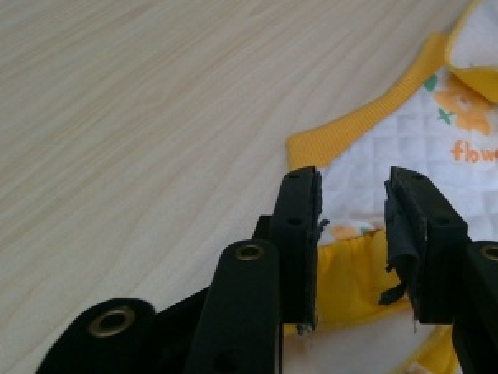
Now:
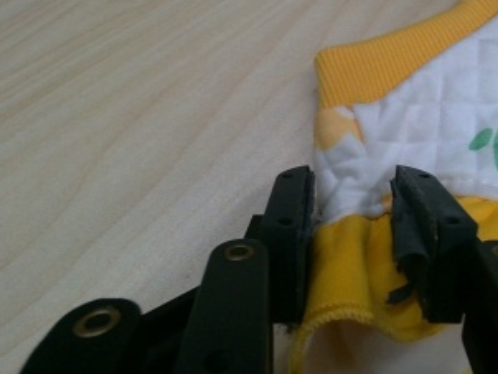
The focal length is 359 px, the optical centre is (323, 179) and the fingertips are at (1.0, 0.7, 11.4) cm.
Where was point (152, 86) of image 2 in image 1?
[169, 168]
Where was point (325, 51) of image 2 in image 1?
[295, 134]
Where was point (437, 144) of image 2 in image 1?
[373, 190]
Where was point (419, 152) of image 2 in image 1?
[361, 197]
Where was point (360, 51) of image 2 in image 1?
[319, 136]
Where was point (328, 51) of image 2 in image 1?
[297, 134]
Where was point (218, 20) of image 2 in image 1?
[216, 113]
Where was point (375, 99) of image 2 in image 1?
[325, 164]
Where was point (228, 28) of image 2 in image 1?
[223, 119]
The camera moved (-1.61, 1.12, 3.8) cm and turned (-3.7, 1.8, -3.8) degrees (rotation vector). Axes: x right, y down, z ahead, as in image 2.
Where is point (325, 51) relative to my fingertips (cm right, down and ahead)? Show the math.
In image 1: (295, 134)
Lens distortion: small
With the camera's turn undone = (295, 134) rotated by (3.7, -1.8, 3.8) degrees = (287, 108)
Shift in y = 108 - 51 = 57 px
Pixels from centre = 108 - 179 = -71 px
Depth = (focal length · move down - pixels from centre · move ahead) / shift = (359 · 1.12 - (-71) · 3.8) / 57 = (402.08 - (-269.8)) / 57 = 671.88 / 57 = 11.8 cm
Right of the camera = (x - centre x) · depth / focal length = (325 - 323) · 11.8 / 359 = 0.1 cm
Down from the camera = (y - centre y) · depth / focal length = (51 - 179) · 11.8 / 359 = -4.2 cm
From the fingertips = (right, down, depth) - fingertips = (0.1, -4.2, 11.8) - (1.0, 0.7, 11.4) = (-0.9, -4.9, 0.4) cm
If I closed now, would that point be between the fingertips? no
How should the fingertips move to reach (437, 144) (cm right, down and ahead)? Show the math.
In image 1: (373, 190)
Lens distortion: small
With the camera's turn undone = (373, 190) rotated by (3.7, -1.8, 3.8) degrees = (361, 170)
Shift in x = 361 - 437 = -76 px
Pixels from centre = 361 - 323 = 38 px
Depth = (focal length · move right - pixels from centre · move ahead) / shift = (359 · (-1.61) - 38 · 3.8) / (-76) = (-577.99 - 144.4) / (-76) = -722.39 / (-76) = 9.5 cm
Right of the camera = (x - centre x) · depth / focal length = (437 - 323) · 9.5 / 359 = 3.0 cm
Down from the camera = (y - centre y) · depth / focal length = (144 - 179) · 9.5 / 359 = -0.9 cm
From the fingertips = (right, down, depth) - fingertips = (3.0, -0.9, 9.5) - (1.0, 0.7, 11.4) = (2.0, -1.6, -1.9) cm
If I closed now, would that point be between the fingertips? no
